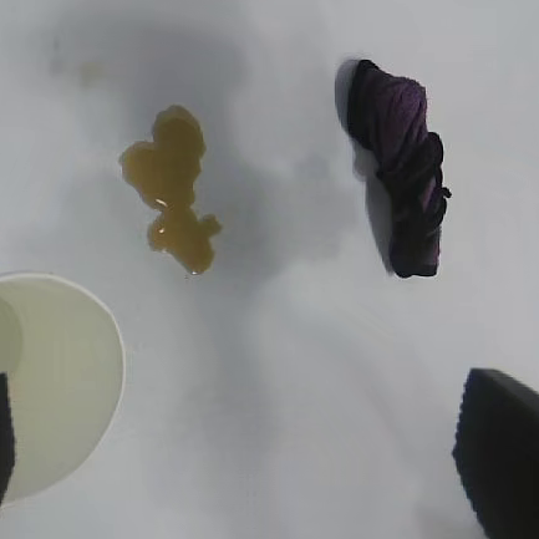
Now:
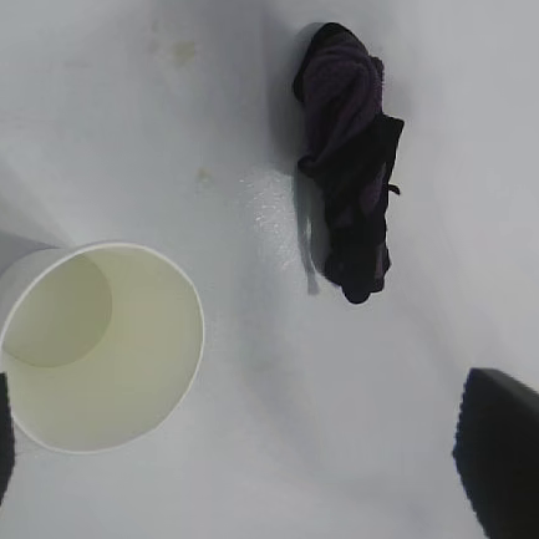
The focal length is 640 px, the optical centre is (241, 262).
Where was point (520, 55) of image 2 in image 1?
[418, 70]
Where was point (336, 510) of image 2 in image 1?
[273, 533]
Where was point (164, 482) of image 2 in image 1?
[91, 523]
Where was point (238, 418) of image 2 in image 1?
[166, 448]
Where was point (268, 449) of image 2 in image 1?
[199, 477]
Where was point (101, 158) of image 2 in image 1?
[2, 185]
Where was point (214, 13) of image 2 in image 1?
[115, 32]
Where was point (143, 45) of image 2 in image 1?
[41, 66]
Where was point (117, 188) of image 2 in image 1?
[22, 216]
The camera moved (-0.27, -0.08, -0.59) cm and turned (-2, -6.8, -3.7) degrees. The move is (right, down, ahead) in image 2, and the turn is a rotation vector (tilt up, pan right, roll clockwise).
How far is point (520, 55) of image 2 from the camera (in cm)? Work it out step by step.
Same point in image 1: (418, 70)
Lens distortion: small
Without the rotation = (418, 70) rotated by (2, 6.8, 3.7) degrees = (519, 52)
Parallax in y = 52 - 55 = -3 px, too small to triangulate
Estimated depth ≈ 38.0 cm
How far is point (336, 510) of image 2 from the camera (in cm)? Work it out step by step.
Same point in image 1: (273, 533)
Lens distortion: small
Without the rotation = (273, 533) rotated by (2, 6.8, 3.7) degrees = (332, 514)
Parallax in x = 332 - 336 = -4 px, too small to triangulate
Estimated depth ≈ 35.7 cm
